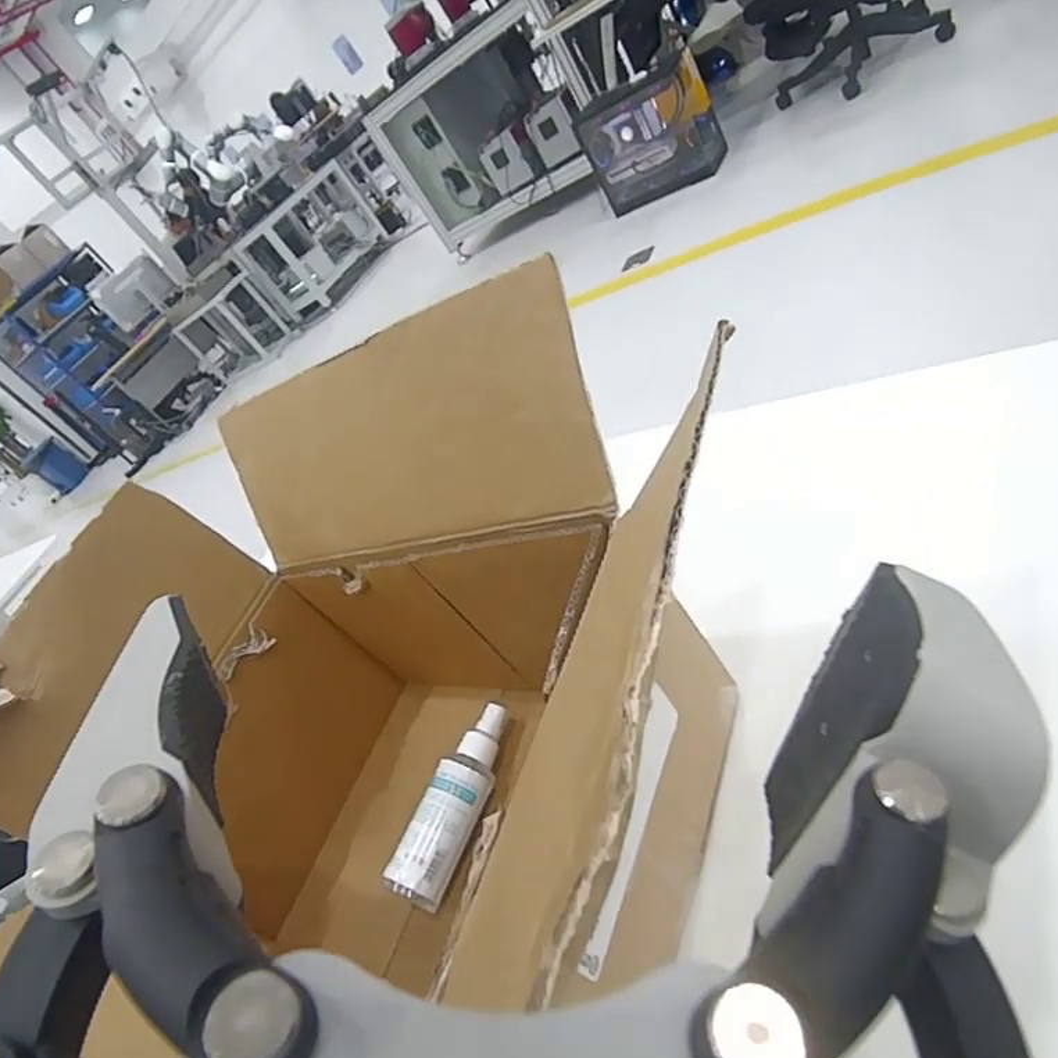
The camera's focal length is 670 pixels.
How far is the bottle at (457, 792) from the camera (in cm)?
42.5
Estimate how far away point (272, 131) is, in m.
4.963
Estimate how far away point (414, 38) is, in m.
3.301
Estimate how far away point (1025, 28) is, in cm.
196.0
